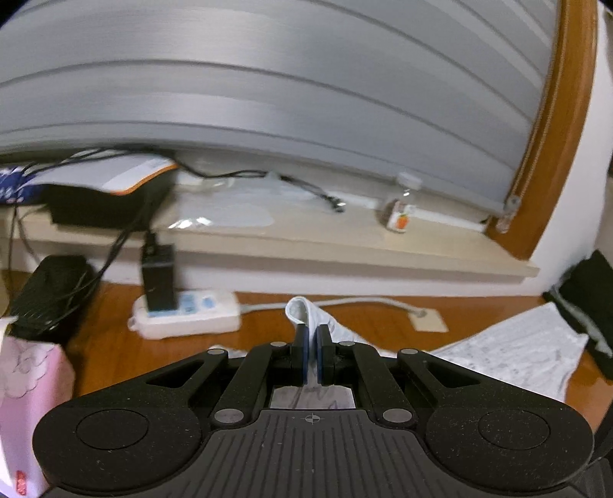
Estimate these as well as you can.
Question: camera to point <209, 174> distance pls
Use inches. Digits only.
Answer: 13.9

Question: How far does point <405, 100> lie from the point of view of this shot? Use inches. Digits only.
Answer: 14.2

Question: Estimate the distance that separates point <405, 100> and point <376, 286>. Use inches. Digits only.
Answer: 11.8

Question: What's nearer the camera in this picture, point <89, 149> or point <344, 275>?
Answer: point <89, 149>

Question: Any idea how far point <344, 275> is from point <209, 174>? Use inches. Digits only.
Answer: 9.5

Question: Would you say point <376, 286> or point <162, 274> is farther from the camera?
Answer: point <376, 286>

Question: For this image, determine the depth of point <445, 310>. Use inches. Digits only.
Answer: 19.1

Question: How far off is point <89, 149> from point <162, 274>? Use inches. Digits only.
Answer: 7.6

